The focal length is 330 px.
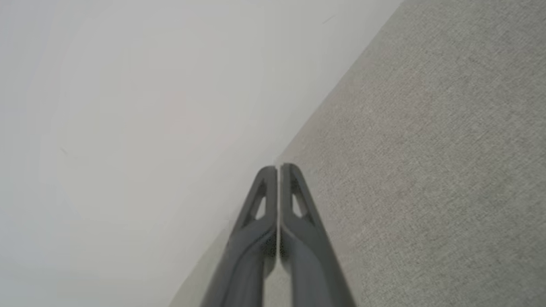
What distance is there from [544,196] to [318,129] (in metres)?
0.253

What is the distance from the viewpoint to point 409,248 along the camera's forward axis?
214mm

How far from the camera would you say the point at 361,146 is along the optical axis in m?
0.301

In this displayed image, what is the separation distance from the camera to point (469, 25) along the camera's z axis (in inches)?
9.67

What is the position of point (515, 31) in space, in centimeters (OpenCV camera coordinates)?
(15.8, -7.9, 20.5)

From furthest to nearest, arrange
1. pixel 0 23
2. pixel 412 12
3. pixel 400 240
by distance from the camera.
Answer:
1. pixel 0 23
2. pixel 412 12
3. pixel 400 240

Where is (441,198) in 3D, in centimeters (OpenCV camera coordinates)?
(10.3, 2.8, 20.7)

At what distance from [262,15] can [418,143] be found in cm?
37.4

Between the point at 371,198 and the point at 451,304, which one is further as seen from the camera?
the point at 371,198

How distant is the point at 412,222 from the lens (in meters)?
0.218

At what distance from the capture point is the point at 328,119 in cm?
38.5

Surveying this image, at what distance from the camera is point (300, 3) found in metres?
0.516

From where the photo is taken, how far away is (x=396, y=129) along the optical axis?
26.8 cm

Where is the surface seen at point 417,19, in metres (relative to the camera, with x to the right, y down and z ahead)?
(0.143, -0.132, 0.315)

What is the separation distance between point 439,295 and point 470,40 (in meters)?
0.177

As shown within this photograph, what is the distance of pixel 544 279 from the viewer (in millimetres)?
149

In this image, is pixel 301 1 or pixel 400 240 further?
pixel 301 1

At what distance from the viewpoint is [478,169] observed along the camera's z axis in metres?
0.193

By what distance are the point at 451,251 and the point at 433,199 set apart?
33mm

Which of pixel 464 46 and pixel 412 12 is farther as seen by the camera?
pixel 412 12

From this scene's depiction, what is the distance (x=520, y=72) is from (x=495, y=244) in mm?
102

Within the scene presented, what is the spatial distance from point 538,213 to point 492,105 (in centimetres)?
7.0

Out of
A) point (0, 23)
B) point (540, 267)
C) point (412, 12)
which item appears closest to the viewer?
point (540, 267)
